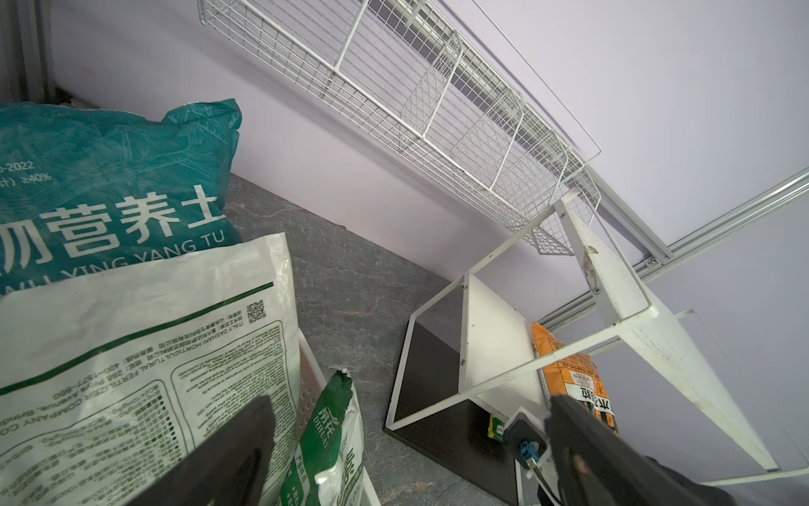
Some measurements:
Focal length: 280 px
> If you had to point to where the orange bag at (571,376) is, would you point right or left of centre?
right
> In a sideways sweep starting at the far right edge of the camera view, does the gripper line up with the green packet at (324,475) after or before its current spot?
after
